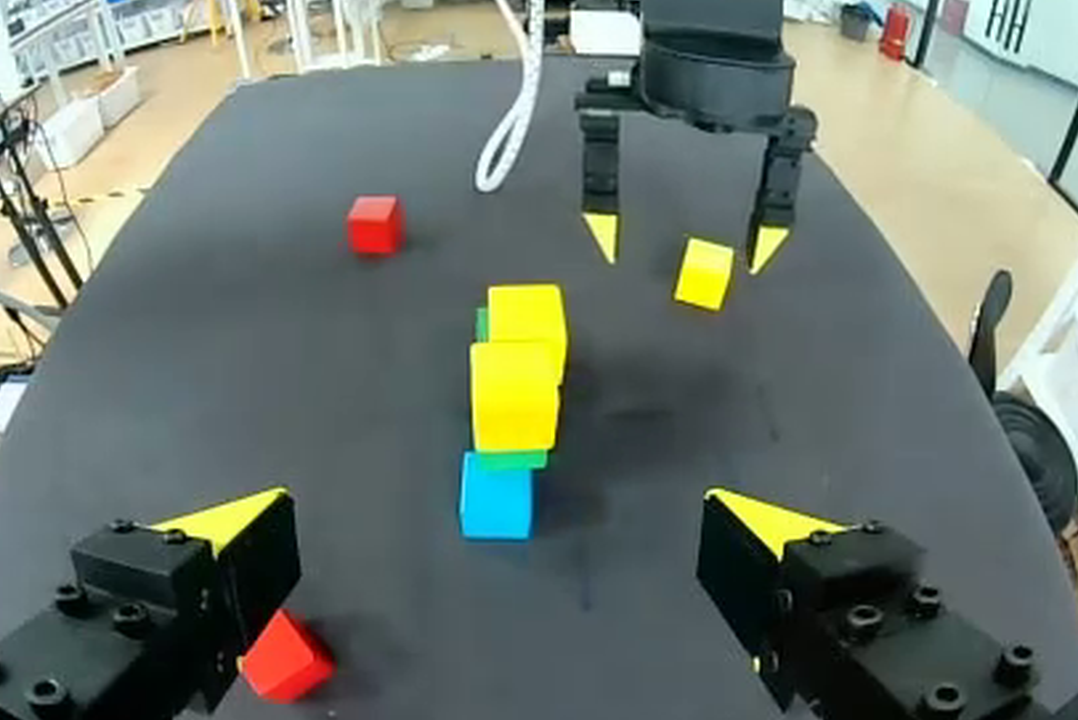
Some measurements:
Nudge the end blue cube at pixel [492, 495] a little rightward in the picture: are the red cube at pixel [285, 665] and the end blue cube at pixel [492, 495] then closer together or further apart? Further apart
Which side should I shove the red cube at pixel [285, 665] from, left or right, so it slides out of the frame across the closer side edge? Right
